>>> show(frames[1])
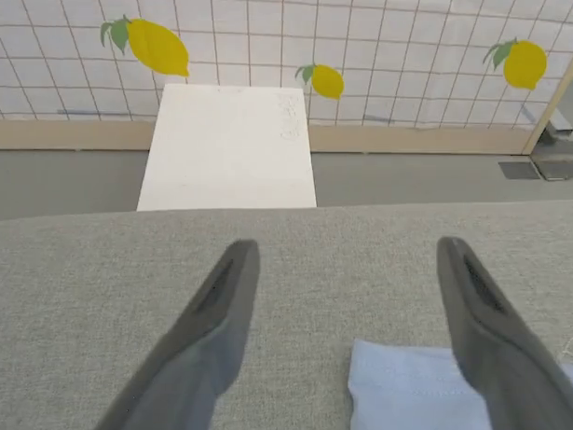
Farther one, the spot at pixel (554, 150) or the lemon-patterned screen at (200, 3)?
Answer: spot at pixel (554, 150)
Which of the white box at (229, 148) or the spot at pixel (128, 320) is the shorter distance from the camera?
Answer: spot at pixel (128, 320)
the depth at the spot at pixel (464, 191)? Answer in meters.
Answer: 0.751
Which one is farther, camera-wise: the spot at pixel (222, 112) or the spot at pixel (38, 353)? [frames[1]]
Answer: spot at pixel (222, 112)
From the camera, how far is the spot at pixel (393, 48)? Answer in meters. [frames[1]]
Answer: 0.667
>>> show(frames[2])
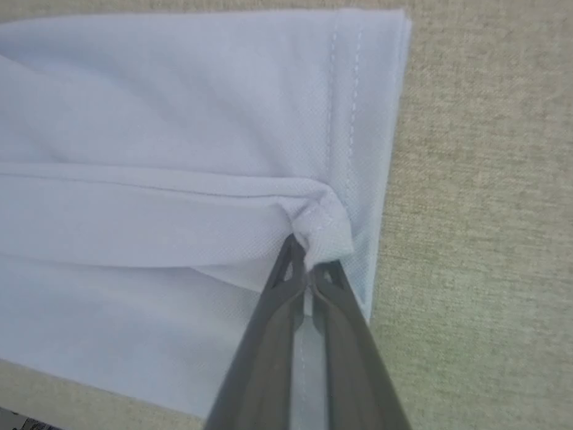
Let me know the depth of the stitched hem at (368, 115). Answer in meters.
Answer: 0.091
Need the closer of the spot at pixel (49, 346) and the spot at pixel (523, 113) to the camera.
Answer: spot at pixel (523, 113)
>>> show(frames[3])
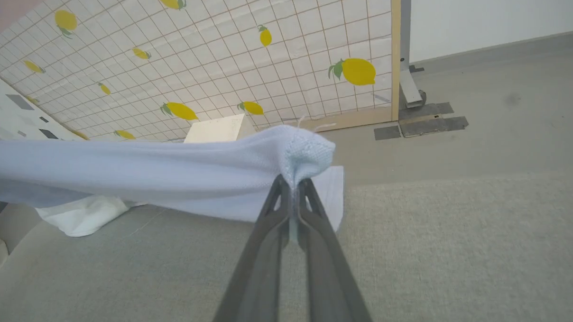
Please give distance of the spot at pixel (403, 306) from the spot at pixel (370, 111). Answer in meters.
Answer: 0.565
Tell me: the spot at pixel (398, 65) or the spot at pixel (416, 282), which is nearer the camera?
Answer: spot at pixel (416, 282)
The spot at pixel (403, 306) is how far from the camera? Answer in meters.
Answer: 0.162
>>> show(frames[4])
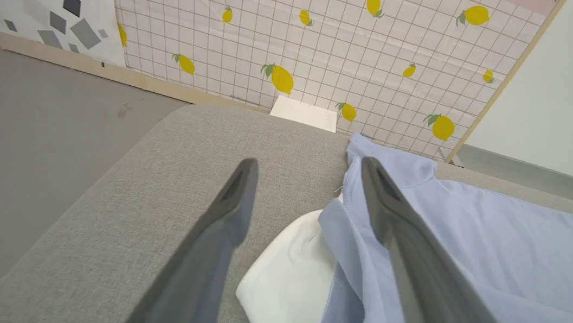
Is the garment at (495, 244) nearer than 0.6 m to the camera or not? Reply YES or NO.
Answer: YES
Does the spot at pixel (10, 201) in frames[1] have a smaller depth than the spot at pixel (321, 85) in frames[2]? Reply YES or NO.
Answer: NO
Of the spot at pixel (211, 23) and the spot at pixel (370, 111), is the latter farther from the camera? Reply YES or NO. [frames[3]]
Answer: YES
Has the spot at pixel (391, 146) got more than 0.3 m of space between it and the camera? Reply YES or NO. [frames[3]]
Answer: YES
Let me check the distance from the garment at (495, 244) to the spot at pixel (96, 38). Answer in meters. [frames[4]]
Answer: 1.163
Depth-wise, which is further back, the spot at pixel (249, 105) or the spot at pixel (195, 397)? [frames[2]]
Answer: spot at pixel (195, 397)
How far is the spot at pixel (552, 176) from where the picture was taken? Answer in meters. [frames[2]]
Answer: 0.085
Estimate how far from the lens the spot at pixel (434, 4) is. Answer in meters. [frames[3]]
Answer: 0.568
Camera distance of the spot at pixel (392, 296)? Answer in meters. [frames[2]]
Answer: 0.099
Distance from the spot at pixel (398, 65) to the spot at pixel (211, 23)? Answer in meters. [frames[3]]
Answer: 0.437
